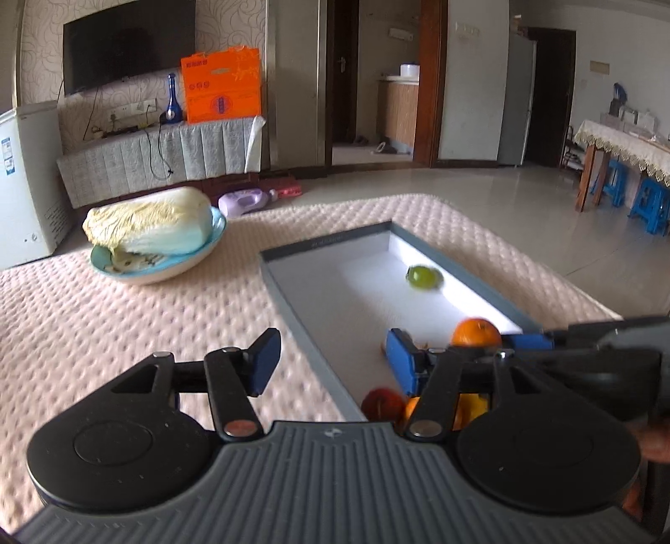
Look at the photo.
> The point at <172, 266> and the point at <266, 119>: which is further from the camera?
The point at <266, 119>
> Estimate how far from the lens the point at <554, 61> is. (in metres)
2.58 metres
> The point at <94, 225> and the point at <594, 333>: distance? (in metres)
0.54 metres
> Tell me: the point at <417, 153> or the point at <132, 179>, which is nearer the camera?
The point at <132, 179>
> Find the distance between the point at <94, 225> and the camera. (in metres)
0.33 metres
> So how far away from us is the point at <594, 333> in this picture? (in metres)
0.15 metres
